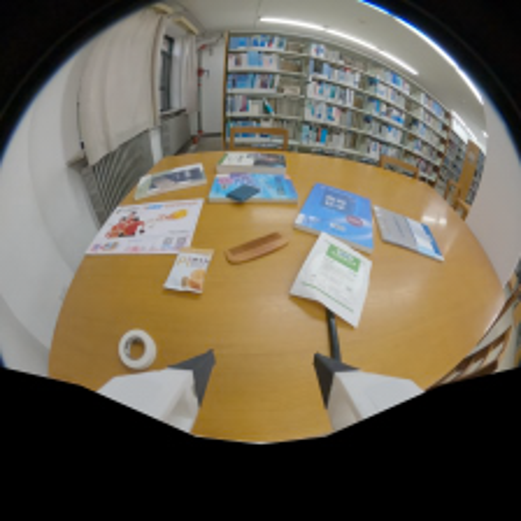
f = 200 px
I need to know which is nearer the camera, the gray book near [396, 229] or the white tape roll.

The closer one is the white tape roll.

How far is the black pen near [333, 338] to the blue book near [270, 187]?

The distance is about 48.1 cm.

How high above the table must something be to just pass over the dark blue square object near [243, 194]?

It reaches 2.0 cm.

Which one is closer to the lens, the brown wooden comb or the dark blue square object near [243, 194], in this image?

It's the brown wooden comb.

